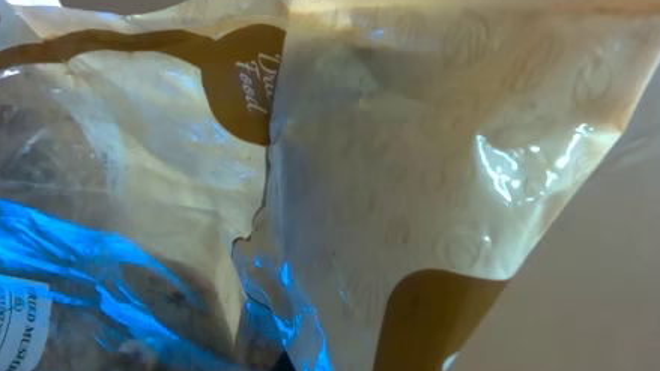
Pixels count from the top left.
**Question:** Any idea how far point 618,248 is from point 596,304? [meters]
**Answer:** 0.032

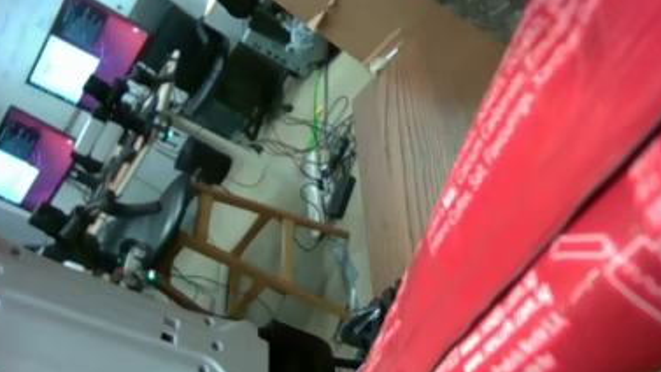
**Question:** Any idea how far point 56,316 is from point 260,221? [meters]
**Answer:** 2.133

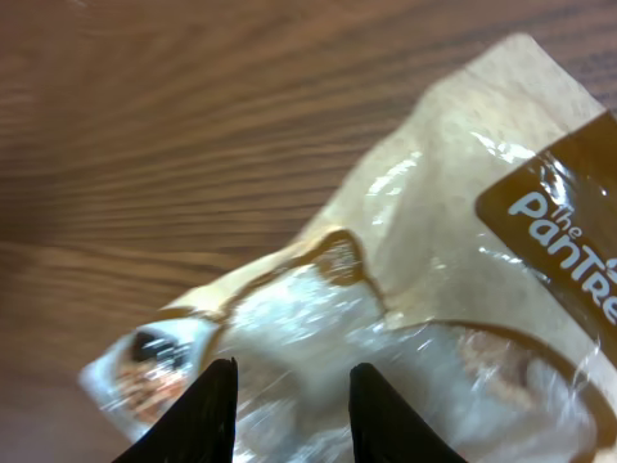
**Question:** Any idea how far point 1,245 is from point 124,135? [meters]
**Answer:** 0.110

